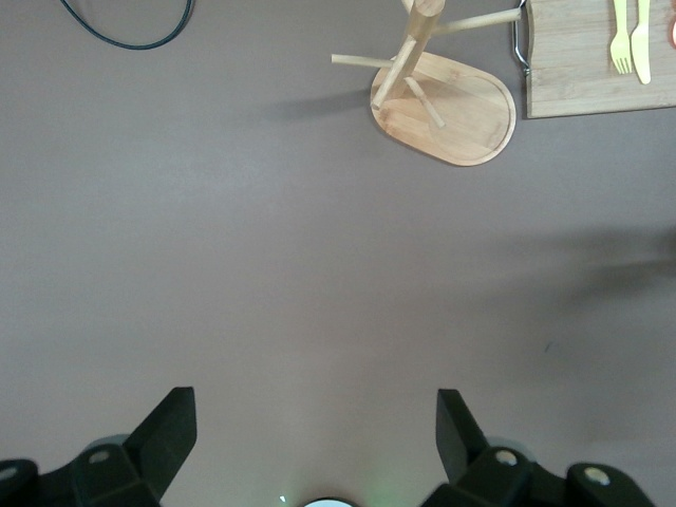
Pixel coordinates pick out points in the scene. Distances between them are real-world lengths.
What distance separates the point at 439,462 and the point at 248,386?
350mm

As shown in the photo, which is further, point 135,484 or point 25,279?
point 25,279

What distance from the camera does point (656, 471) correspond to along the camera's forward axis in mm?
683

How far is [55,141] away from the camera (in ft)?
2.074

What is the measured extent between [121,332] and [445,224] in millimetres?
555

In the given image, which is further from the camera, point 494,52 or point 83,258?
point 83,258

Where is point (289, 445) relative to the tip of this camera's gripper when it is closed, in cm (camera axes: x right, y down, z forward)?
(-7.8, 25.8, 53.4)

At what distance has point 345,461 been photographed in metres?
0.699

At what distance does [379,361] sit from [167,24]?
611 mm

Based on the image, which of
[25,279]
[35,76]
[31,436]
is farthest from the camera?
[31,436]

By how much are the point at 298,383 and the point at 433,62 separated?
1.772 feet

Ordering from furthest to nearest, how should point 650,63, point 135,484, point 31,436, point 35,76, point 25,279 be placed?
point 31,436
point 25,279
point 35,76
point 650,63
point 135,484

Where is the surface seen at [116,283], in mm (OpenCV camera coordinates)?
(-366, 42, 664)

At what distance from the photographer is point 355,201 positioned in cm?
63.2

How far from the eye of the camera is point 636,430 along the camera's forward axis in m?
0.673

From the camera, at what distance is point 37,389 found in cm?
69.6

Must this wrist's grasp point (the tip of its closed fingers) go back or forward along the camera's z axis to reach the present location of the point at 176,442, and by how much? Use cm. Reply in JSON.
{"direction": "back", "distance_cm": 2.8}

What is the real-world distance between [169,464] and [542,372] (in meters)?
0.668

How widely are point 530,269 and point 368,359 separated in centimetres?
29.5

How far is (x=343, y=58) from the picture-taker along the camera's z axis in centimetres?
46.0

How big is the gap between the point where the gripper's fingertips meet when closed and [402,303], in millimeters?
502

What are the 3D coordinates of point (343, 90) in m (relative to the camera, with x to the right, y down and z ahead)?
(0.004, -0.250, 0.608)

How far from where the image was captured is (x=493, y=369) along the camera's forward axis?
666 mm

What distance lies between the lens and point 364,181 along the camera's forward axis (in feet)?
2.057

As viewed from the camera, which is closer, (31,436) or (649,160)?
(649,160)

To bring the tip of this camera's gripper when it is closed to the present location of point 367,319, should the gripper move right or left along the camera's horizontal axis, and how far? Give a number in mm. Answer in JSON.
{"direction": "right", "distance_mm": 51}

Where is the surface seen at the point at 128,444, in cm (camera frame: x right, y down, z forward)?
(-6.2, 5.4, 11.7)
